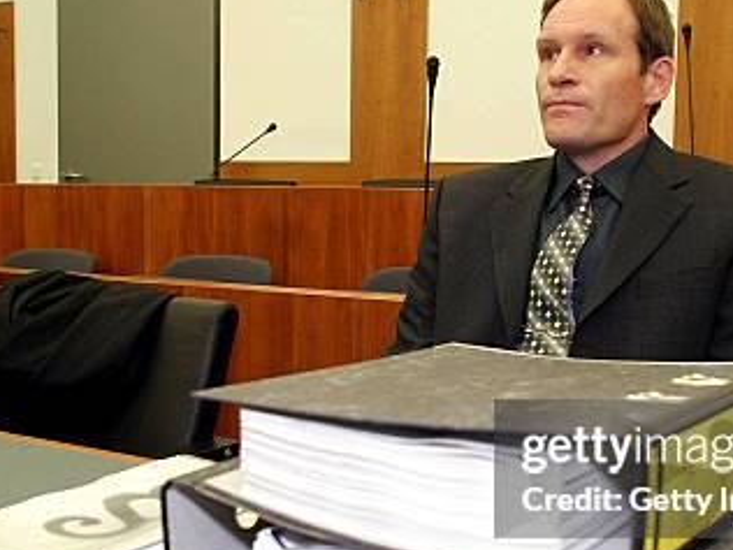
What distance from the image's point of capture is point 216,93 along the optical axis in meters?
7.16

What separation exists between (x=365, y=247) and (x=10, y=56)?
17.0 feet

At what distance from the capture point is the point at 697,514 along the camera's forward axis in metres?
0.66

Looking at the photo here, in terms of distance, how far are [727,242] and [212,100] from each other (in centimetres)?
568

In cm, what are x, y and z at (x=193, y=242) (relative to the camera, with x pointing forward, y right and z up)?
(414, -62, 12)

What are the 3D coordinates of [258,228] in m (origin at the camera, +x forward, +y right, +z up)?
(4.01, -0.37, 0.16)

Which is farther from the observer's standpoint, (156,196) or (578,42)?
(156,196)

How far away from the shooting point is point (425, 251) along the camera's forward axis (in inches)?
79.0

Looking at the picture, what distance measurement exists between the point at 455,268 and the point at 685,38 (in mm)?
3323

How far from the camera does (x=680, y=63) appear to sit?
18.1ft

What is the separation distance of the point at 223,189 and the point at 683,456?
3.54m

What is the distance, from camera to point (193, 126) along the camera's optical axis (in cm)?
725

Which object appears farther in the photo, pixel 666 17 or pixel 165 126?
pixel 165 126

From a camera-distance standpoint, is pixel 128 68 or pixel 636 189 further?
pixel 128 68

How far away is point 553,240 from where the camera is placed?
1.90 metres

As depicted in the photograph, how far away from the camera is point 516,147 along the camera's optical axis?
19.9ft

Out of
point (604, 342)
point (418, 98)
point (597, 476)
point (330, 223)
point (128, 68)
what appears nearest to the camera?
point (597, 476)

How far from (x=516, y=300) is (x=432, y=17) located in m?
4.67

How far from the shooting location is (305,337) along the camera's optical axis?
9.24 ft

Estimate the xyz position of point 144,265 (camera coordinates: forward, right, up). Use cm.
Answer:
(430, -82, 3)

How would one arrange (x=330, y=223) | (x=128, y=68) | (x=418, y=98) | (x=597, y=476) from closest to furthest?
(x=597, y=476) < (x=330, y=223) < (x=418, y=98) < (x=128, y=68)

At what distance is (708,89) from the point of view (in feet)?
17.9

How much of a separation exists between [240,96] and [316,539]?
21.4 ft
